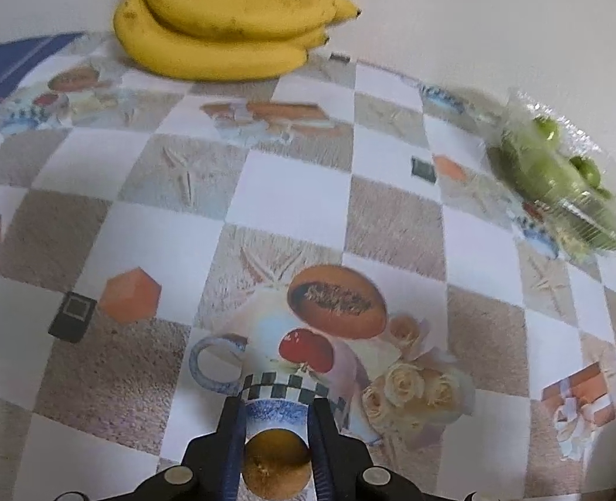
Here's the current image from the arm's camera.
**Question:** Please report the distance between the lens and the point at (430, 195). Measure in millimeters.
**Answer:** 242 mm

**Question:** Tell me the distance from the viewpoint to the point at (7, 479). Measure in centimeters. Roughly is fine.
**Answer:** 9 cm

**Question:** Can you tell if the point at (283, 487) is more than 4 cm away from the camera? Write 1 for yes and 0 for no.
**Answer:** 1

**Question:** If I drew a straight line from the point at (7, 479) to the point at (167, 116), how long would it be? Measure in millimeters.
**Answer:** 244 mm

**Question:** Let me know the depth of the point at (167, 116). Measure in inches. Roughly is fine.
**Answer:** 9 in

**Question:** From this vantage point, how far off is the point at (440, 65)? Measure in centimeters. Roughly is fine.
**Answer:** 34 cm

